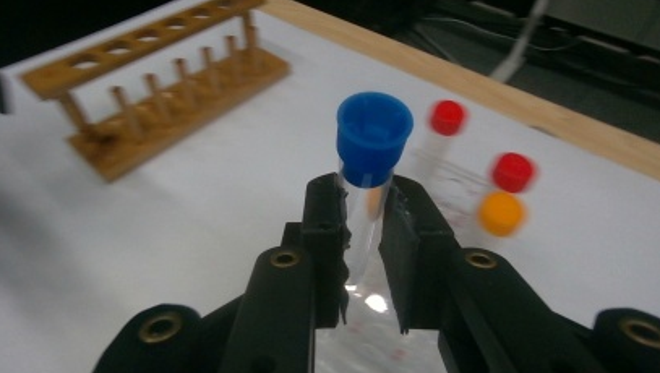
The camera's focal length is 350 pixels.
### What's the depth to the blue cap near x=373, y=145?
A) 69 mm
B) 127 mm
A

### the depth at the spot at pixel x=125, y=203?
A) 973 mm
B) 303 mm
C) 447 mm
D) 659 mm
B

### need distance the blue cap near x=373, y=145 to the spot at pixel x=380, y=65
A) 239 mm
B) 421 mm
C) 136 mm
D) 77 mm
B

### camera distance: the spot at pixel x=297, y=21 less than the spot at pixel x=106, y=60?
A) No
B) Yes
A

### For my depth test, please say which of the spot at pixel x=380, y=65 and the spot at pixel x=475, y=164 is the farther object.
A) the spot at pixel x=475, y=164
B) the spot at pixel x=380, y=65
B

